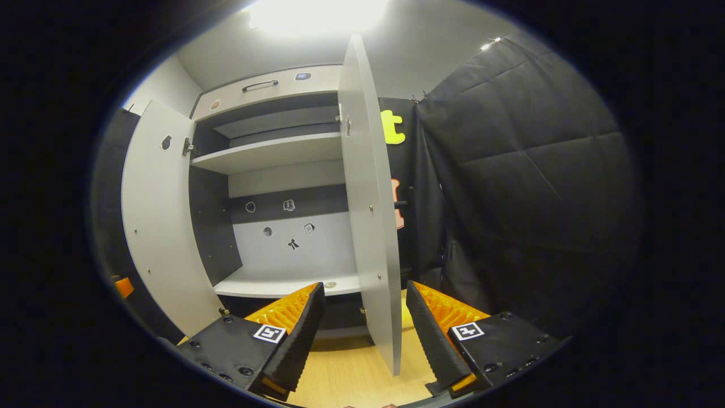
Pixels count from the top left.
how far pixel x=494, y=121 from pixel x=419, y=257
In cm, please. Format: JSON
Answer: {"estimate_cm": 89.7}
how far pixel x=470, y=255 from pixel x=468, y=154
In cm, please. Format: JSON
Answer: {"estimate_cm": 59.1}
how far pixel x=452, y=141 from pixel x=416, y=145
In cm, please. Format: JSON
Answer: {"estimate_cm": 30.0}
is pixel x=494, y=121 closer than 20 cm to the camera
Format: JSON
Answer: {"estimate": false}
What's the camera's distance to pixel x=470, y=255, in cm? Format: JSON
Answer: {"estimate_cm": 82.2}
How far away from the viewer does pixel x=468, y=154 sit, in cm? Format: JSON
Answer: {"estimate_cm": 71.6}
